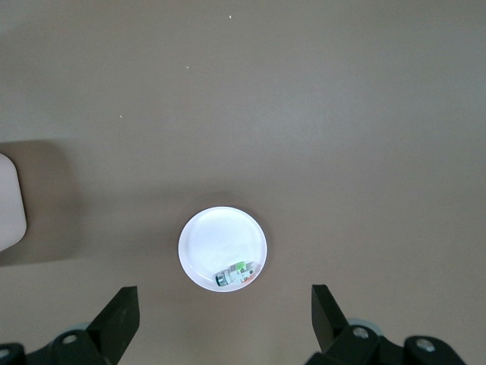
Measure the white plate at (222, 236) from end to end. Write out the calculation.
Physical span ≈ 18.2 cm
Opposite edges: (178, 249), (266, 249)
Apparent span = 266 - 178 = 88 px
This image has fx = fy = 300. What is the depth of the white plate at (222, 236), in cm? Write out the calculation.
Depth = focal length · physical span / apparent span = 300 · 18.2 / 88 = 62.0 cm
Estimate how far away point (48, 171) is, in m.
0.602
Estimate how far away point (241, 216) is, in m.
0.605
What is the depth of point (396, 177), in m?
0.610
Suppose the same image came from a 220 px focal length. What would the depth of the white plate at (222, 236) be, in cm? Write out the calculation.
Depth = focal length · physical span / apparent span = 220 · 18.2 / 88 = 45.5 cm
